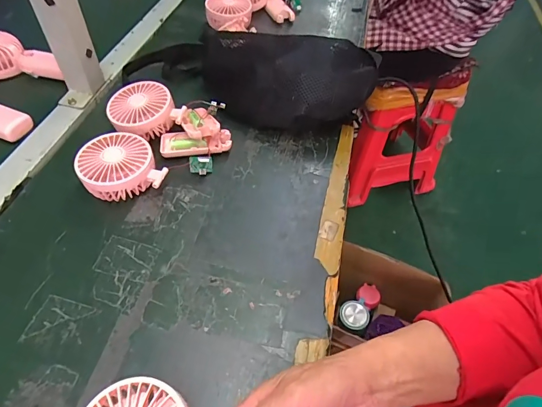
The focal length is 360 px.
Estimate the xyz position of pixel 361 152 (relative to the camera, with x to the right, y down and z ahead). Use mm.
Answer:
(299, -169, 1200)

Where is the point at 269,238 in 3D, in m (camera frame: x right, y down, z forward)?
(-0.002, 0.041, 0.426)

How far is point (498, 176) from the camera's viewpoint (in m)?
1.486

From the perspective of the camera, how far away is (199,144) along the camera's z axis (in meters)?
0.489

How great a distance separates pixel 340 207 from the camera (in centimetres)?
45.5

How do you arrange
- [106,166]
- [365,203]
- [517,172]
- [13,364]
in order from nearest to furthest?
[13,364], [106,166], [365,203], [517,172]

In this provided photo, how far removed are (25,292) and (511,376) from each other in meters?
0.455

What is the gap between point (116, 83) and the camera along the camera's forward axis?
1.898ft

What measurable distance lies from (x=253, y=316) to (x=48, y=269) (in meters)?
0.223

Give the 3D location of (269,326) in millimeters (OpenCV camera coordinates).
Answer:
(-2, 121, 358)

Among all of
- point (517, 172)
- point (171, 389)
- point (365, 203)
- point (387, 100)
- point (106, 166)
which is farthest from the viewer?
point (517, 172)

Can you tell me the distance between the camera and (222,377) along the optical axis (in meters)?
0.329

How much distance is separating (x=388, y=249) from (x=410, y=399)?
42.36 inches

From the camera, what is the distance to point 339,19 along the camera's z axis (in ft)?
2.484

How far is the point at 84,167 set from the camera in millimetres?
420

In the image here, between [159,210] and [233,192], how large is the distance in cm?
9.2

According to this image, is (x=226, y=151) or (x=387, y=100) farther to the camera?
(x=387, y=100)

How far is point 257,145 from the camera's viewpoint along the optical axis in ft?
1.688

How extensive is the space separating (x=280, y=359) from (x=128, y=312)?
15.7 centimetres

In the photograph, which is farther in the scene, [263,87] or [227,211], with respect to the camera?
[263,87]

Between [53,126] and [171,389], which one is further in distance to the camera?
[53,126]

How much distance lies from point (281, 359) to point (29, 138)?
16.77 inches

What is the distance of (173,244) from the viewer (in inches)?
16.23
